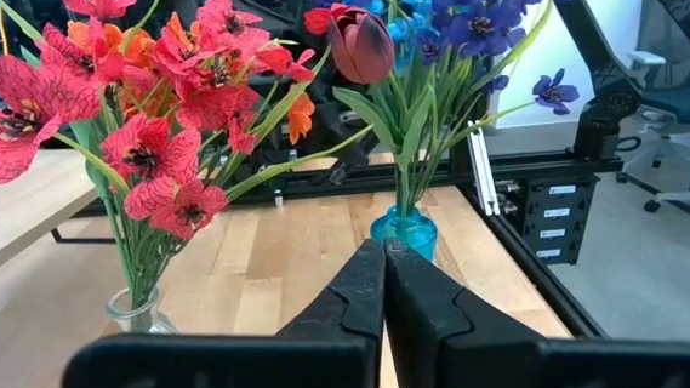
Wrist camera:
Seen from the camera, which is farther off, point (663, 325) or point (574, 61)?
point (574, 61)

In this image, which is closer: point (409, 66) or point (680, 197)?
point (409, 66)

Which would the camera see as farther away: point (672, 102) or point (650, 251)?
point (672, 102)

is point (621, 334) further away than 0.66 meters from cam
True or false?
true

